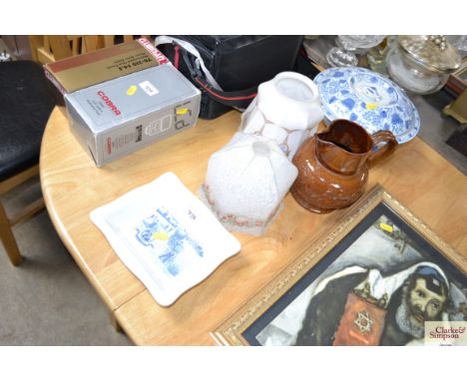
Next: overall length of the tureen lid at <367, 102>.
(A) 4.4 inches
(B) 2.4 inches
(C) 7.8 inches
C
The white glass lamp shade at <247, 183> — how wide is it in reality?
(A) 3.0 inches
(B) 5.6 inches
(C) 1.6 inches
B
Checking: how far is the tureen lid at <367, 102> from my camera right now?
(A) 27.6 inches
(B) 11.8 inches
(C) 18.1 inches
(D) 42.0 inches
D
